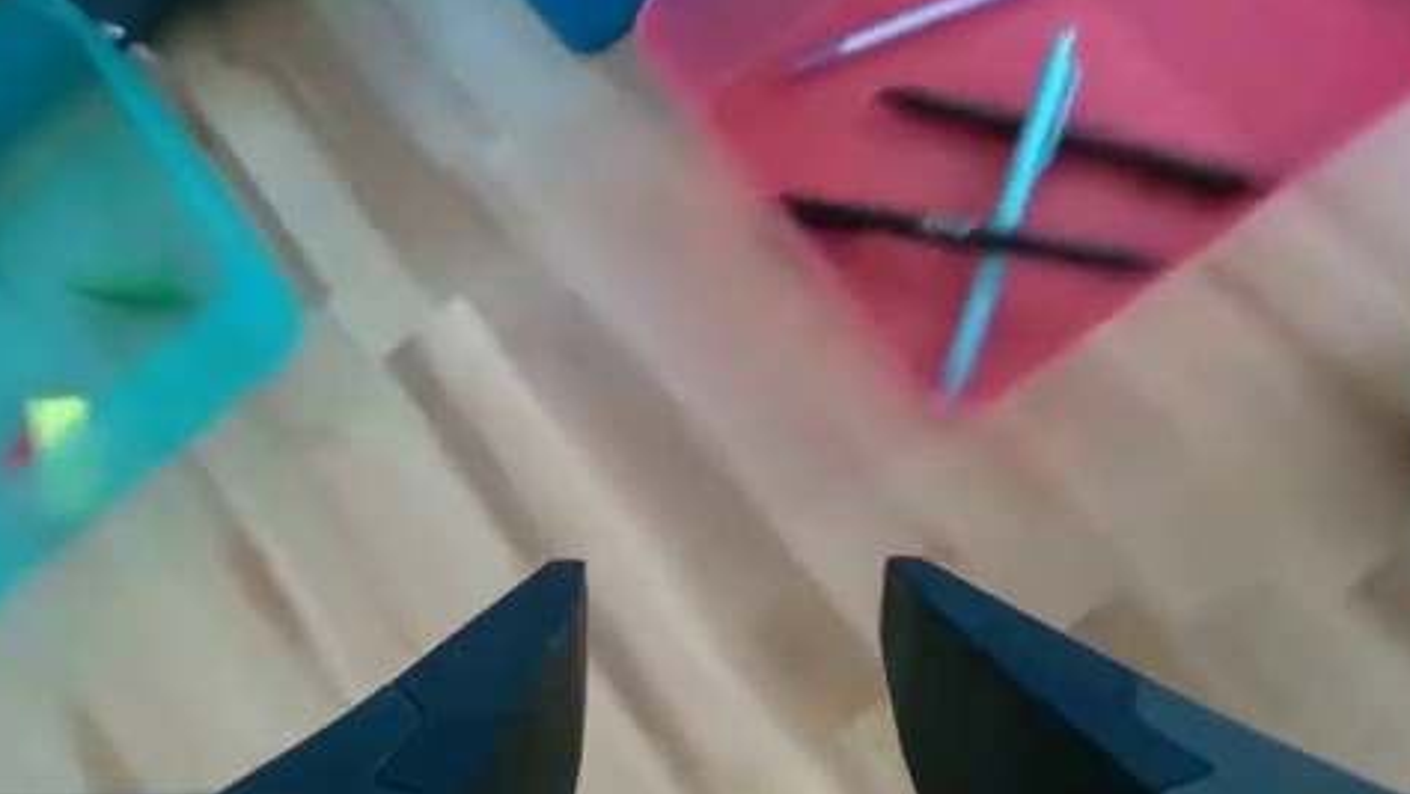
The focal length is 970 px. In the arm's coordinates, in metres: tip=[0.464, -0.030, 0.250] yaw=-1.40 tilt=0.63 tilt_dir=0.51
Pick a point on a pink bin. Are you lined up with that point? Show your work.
Pink bin: at (1286, 10)
Spot straight below the gripper: (849, 638)
Offset right in the image: about 0.170 m
Offset up in the image: about 0.229 m
Image right, in the arm's axes = (cos(yaw), sin(yaw)) = (cos(-1.40), sin(-1.40)) = (0.170, -0.985)
Image up, in the arm's axes = (-sin(yaw), cos(yaw)) = (0.985, 0.170)
Move = offset right * image right + offset up * image up = 0.170 * (0.170, -0.985) + 0.229 * (0.985, 0.170) = (0.254, -0.129) m
Target = tip + move = (0.464, -0.030) + (0.254, -0.129) = (0.718, -0.159) m
Length of the move = sqrt(0.254^2 + (-0.129)^2) = 0.285 m
Lined up (within 0.02 m)? 0.285 >= 0.02, so no
